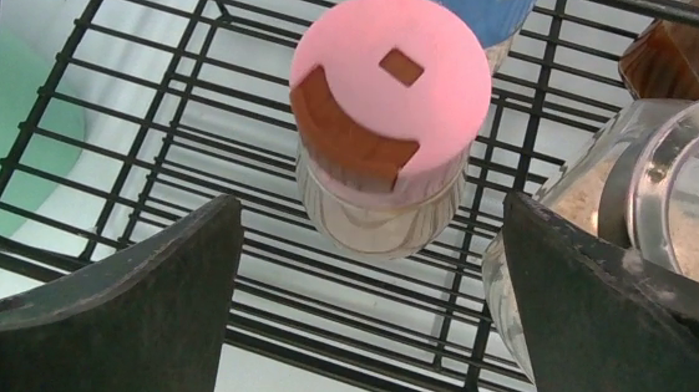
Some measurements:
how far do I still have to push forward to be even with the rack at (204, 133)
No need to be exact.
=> Approx. 16 cm.
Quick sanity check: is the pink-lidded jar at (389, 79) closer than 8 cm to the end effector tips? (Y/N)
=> Y.
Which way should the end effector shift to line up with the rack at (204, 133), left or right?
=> From what I can see, left.
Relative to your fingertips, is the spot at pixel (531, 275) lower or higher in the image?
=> In the image, the spot at pixel (531, 275) appears lower than the fingertips.
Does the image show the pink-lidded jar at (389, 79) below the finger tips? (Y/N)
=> N.
